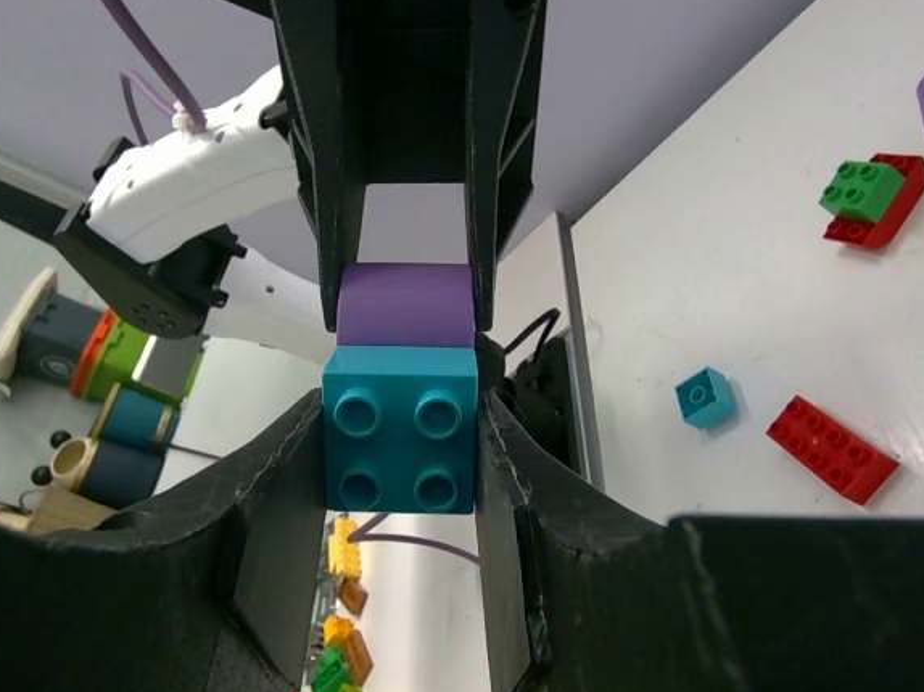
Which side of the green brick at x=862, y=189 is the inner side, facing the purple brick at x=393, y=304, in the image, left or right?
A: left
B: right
A
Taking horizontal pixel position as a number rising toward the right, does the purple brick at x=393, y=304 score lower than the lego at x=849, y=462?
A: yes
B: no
A
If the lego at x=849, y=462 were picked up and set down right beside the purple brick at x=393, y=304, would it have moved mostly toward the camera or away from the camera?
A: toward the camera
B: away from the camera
A
